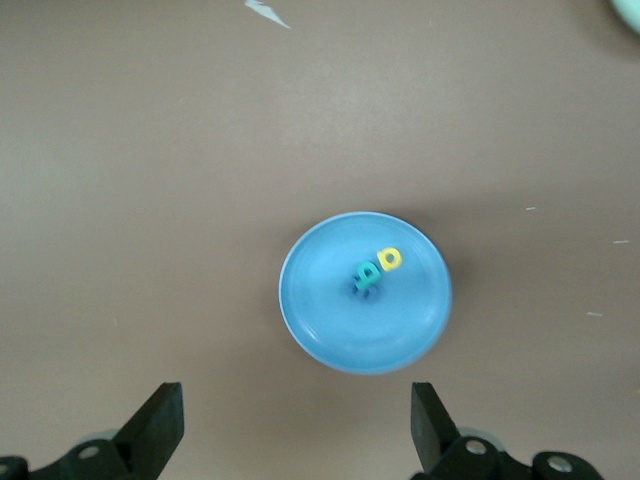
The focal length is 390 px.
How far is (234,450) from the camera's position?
21.25 inches

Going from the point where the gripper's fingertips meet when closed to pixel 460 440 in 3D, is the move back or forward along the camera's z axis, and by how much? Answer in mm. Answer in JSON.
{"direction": "back", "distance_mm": 56}

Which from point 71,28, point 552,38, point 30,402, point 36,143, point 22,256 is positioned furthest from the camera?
point 30,402

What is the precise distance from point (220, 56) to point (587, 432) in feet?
2.08

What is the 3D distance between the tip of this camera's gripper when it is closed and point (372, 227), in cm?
29.7

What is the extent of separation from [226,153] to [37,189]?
9.90 inches

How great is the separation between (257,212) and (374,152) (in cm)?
15.3

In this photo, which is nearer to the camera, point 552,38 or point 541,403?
point 552,38

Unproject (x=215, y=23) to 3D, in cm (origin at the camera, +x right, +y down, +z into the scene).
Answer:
(-11.7, -24.1, 41.9)

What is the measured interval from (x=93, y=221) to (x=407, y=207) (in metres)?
0.39

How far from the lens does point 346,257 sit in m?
0.46

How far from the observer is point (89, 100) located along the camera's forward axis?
451mm

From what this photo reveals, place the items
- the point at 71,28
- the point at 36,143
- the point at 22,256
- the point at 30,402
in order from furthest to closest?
the point at 30,402 → the point at 22,256 → the point at 36,143 → the point at 71,28

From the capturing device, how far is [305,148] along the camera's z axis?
0.44m

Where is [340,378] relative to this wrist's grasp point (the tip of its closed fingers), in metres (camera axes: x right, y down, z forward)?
(0.033, 0.111, 0.336)

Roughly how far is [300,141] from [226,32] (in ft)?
0.46

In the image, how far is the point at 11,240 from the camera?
1.646 feet

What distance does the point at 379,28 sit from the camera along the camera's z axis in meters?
0.40

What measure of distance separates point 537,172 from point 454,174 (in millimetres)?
89

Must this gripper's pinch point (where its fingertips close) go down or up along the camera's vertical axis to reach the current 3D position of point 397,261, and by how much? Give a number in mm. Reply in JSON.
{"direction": "up", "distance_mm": 43}

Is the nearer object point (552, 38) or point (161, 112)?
point (552, 38)

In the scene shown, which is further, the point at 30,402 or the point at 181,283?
the point at 30,402

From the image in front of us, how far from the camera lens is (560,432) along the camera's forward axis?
48.7 centimetres

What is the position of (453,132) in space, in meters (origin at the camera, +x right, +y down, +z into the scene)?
(0.142, -0.122, 0.421)

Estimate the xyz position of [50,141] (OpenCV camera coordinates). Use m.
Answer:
(-0.331, -0.125, 0.466)

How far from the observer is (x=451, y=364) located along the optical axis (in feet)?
1.58

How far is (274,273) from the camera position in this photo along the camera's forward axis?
477 mm
